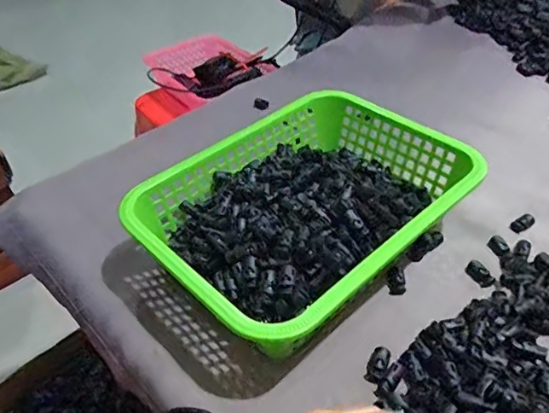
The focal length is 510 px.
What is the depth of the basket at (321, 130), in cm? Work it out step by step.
Edge pixels: (223, 326), (439, 131)
Real size ≈ 28.3 cm
Size in the image = √((439 - 223)² + (326 - 131)²) = 291 px
Distance = focal length × real size / size in the image = 510 × 28.3 / 291 = 49.6 cm
